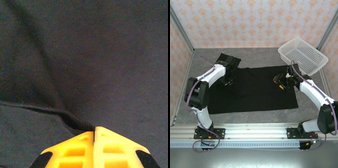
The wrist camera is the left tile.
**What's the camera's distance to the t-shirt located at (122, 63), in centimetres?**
13.2 cm

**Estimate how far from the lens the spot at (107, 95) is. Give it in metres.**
0.143 m

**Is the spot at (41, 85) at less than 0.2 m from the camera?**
Yep

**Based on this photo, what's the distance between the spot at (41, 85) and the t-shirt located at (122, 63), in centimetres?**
8.3 cm

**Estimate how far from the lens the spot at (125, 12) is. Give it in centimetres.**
11.8 cm

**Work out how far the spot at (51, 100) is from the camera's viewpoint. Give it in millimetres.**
145 mm

